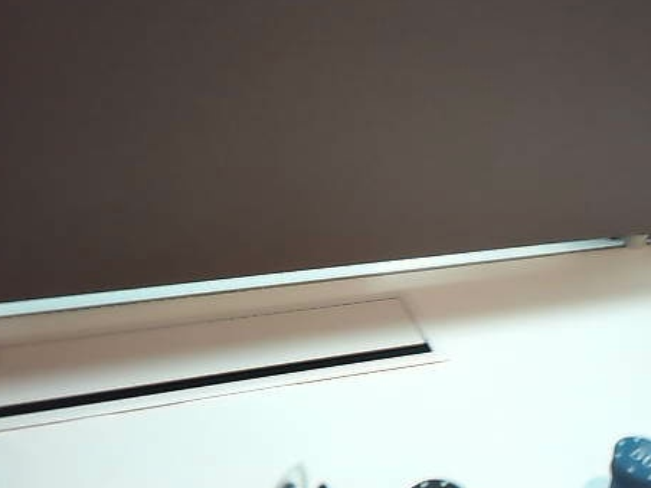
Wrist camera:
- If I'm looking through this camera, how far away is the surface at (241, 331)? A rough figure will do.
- Somewhere near 0.62 meters.
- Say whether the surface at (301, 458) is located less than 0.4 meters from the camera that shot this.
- No.
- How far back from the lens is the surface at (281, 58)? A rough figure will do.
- Close to 0.55 meters.
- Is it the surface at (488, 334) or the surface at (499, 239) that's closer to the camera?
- Should be the surface at (488, 334).
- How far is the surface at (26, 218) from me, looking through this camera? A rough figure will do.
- It's about 0.58 meters away.
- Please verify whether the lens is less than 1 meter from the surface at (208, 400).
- Yes.
